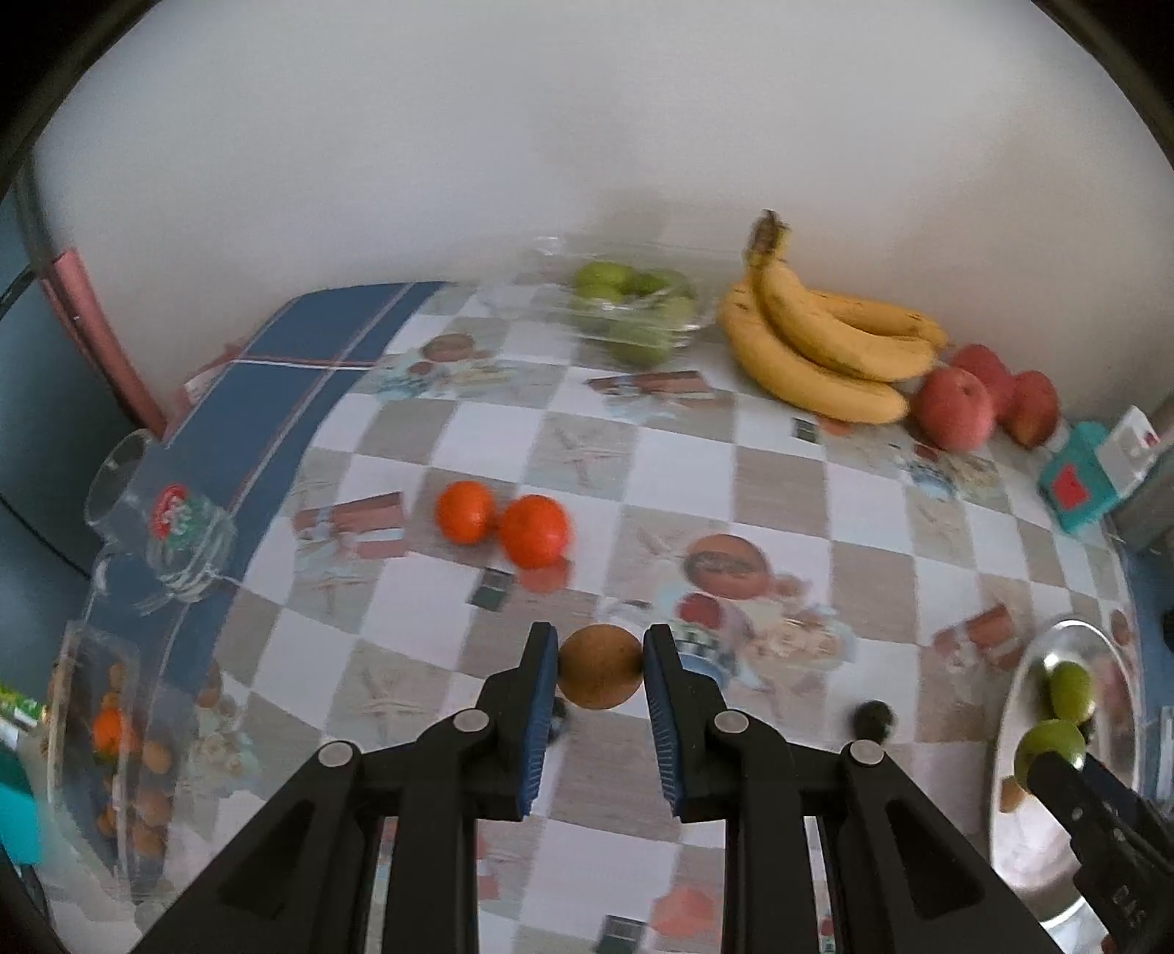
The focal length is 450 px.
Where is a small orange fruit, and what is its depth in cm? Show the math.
Pixel: (467, 508)
Opposite edges: (465, 481), (465, 544)
Size in pixels = 544 - 481 = 63 px
True size ≈ 3.6 cm
Depth = focal length * true size / size in pixels = 450 * 3.6 / 63 = 25.7 cm
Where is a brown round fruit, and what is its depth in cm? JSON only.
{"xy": [601, 660], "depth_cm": 11.4}
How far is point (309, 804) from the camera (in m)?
0.048
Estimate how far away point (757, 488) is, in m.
0.276
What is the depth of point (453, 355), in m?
0.359
